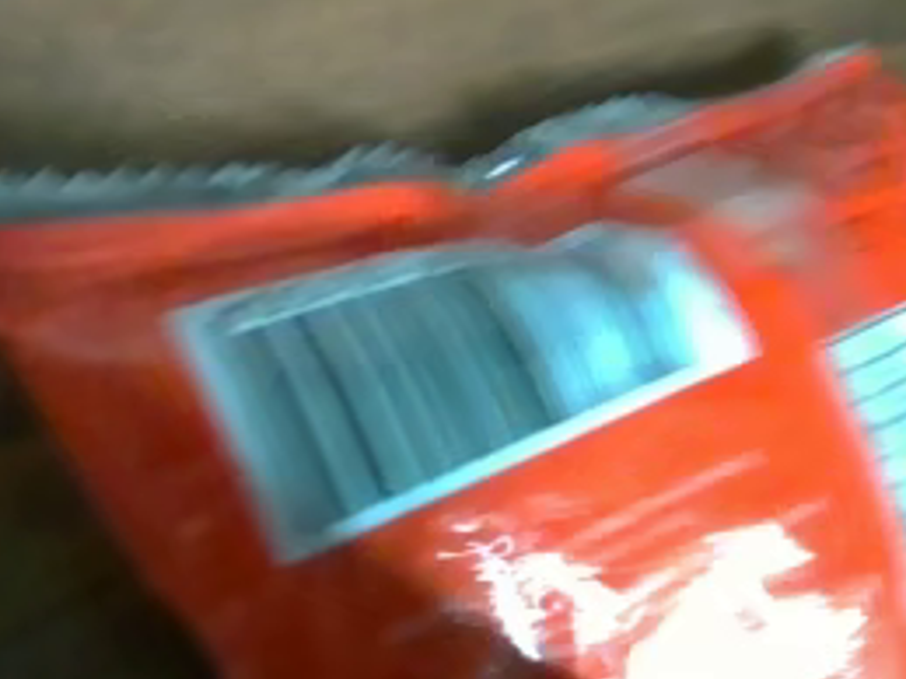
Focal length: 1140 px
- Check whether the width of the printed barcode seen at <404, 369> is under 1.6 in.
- yes
